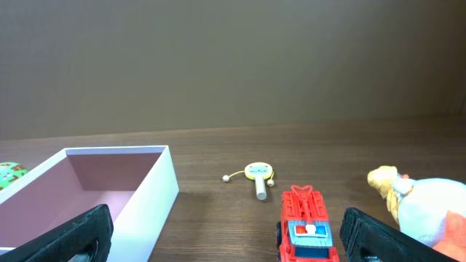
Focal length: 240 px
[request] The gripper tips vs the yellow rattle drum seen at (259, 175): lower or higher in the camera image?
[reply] lower
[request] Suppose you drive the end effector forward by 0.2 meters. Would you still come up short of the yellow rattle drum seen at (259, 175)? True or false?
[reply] true
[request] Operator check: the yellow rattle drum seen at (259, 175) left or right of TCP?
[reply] right
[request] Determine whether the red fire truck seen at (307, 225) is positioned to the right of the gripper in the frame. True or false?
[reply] true
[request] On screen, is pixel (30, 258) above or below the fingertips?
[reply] below
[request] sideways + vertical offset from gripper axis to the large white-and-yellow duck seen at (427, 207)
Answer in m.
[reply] right 0.210 meters; down 0.109 meters
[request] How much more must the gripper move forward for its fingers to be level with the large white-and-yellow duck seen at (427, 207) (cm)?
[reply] roughly 12.4 centimeters
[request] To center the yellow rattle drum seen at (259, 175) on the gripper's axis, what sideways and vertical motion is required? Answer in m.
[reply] right 0.048 meters; down 0.172 meters
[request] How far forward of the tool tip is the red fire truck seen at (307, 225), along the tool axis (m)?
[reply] roughly 0.099 meters
